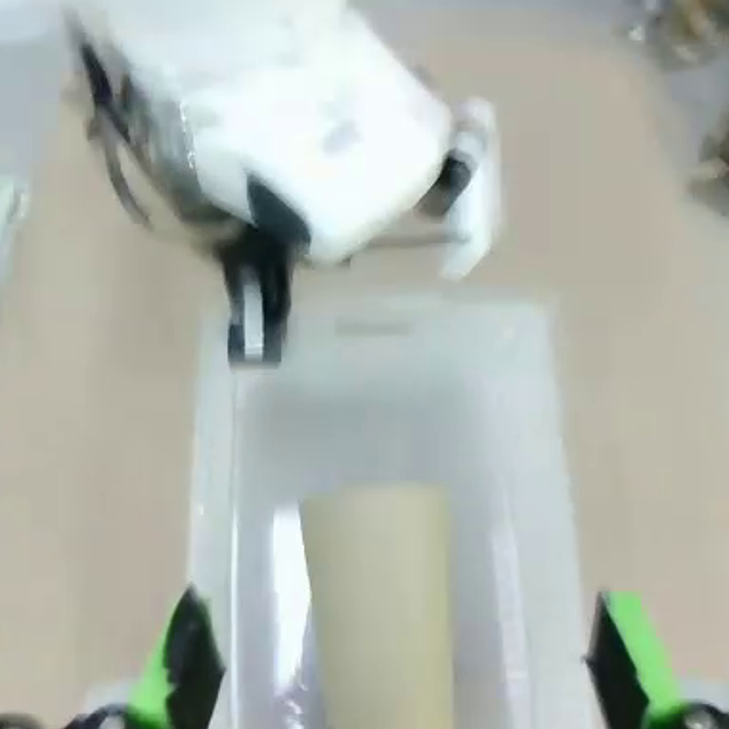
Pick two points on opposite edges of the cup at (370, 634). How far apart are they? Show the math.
Real size ≈ 6.6 cm
Edge pixels: (317, 636), (451, 633)
Size in the image = √((451 − 317)² + (636 − 633)²) = 134 px
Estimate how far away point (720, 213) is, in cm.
165.4
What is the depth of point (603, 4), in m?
1.993
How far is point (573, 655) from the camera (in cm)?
41.6
